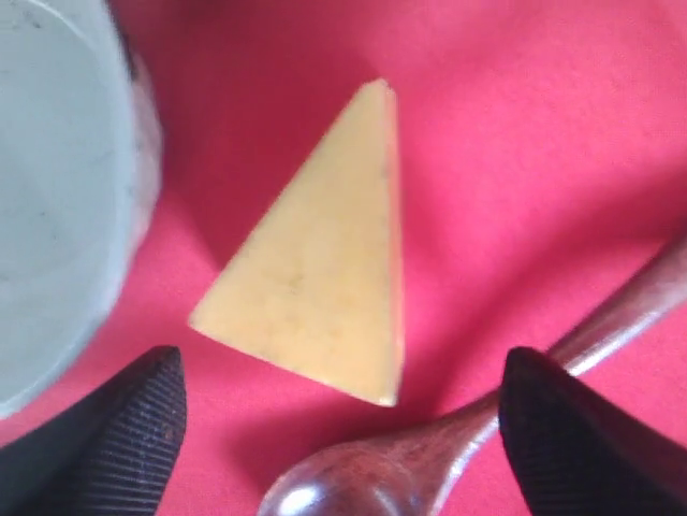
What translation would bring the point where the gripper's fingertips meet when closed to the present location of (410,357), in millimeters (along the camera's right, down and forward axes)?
(18, 0, 27)

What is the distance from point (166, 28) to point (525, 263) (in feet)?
0.37

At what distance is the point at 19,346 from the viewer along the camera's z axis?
13.1 centimetres

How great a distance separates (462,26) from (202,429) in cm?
13.5

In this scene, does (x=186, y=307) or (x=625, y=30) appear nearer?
(x=625, y=30)

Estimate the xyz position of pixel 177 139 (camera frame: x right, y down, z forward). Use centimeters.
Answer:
(-4.5, -2.7, 14.6)

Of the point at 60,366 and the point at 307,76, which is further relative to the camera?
the point at 307,76

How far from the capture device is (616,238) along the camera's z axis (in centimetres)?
13.4

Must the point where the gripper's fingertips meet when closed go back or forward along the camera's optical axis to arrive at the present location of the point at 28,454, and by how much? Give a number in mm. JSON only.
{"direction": "back", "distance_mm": 46}

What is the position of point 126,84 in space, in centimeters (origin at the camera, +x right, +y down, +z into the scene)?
(-3.7, -2.6, 9.2)

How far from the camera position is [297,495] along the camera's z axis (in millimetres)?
146

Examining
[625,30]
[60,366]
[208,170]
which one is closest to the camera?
[60,366]

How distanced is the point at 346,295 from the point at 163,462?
0.156 ft

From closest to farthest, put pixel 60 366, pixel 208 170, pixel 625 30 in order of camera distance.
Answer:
1. pixel 60 366
2. pixel 625 30
3. pixel 208 170

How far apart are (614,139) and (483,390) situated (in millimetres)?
73

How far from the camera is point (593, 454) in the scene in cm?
7.8

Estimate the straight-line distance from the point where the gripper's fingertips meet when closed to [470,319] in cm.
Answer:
4.2

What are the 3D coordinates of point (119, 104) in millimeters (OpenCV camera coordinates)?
(-38, -23, 93)

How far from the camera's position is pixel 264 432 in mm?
158

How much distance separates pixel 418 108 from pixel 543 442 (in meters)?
0.08

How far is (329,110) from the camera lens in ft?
0.46

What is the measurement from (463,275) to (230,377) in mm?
74

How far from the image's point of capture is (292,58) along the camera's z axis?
0.14 meters

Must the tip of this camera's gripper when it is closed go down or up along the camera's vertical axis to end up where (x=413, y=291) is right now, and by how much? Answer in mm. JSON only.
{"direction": "up", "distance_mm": 19}

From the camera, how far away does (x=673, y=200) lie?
0.428 feet

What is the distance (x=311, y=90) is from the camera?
0.14m

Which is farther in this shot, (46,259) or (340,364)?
(46,259)
